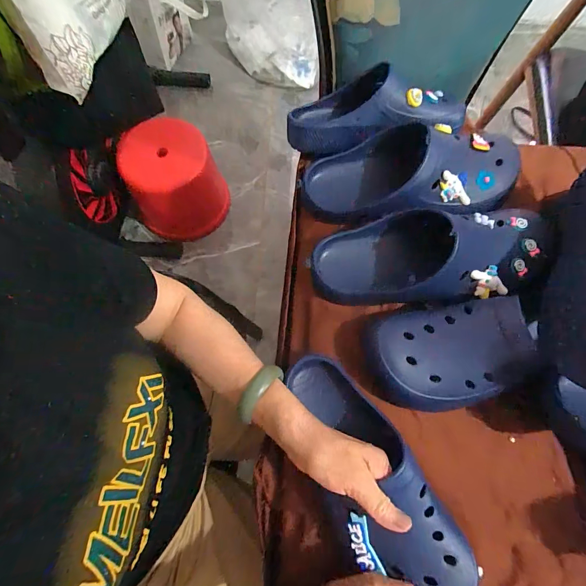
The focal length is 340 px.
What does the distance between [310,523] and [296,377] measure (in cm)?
15.4

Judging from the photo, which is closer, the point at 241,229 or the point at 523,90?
the point at 241,229

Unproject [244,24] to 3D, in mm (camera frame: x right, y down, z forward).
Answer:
(-185, -1024, 1305)

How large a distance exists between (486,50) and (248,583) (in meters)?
0.850

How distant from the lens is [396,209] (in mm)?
450

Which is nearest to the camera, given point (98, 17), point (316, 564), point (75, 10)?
point (316, 564)

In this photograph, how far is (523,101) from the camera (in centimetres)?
142.8

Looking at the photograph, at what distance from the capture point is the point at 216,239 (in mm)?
1144

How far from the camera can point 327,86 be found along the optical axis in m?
0.541

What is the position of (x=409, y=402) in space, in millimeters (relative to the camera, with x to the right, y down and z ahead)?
(134, 125, 394)

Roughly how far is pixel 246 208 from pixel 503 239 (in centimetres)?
90.0

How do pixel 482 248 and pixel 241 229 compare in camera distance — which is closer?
pixel 482 248

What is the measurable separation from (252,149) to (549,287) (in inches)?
43.77

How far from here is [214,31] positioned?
1424 millimetres

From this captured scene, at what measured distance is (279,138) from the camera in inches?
50.25

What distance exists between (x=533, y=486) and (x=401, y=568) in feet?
0.618

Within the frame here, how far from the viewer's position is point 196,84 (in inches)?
53.23

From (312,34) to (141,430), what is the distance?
1.448m

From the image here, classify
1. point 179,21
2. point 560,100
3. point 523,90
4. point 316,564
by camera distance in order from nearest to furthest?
point 316,564
point 560,100
point 179,21
point 523,90

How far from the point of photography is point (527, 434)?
40.4 centimetres

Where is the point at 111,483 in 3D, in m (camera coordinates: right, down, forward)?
(-0.136, 0.143, 0.257)

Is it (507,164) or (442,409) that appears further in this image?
(507,164)

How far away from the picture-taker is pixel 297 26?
124.1cm
